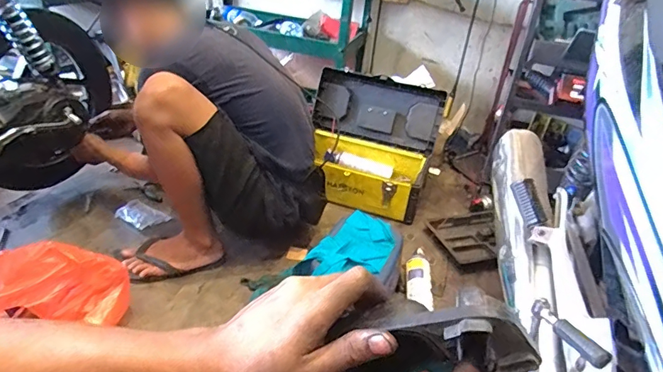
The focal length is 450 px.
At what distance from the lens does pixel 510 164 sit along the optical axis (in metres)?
1.06

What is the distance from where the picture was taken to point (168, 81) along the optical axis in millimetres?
945

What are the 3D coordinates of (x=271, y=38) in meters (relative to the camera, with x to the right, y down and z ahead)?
(-0.240, -0.590, 1.815)

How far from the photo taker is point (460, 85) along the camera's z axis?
1.98 m

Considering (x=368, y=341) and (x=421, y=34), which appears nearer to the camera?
(x=368, y=341)

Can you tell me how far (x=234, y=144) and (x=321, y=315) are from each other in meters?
0.79

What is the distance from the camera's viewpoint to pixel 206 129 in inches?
38.61

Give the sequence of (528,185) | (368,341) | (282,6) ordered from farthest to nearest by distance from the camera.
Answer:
(282,6), (528,185), (368,341)

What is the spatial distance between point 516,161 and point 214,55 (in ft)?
2.45

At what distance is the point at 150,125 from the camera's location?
945 mm

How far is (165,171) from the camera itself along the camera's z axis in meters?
1.03

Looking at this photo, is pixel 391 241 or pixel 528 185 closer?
pixel 528 185

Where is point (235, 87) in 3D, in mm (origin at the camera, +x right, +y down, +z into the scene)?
(-224, -232, 1061)

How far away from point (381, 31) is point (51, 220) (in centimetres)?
147.7

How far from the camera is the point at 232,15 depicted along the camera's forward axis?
194.6 cm

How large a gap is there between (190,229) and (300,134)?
0.36 m

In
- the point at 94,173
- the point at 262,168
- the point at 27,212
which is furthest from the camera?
the point at 94,173

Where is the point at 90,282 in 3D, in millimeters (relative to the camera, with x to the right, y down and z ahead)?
(-522, 209, 984)

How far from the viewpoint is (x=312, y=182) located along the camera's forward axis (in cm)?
123.3

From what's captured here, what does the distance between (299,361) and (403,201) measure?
3.906 ft

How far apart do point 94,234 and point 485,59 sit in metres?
1.67

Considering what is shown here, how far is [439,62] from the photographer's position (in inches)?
78.57

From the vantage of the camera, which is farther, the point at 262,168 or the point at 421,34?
the point at 421,34
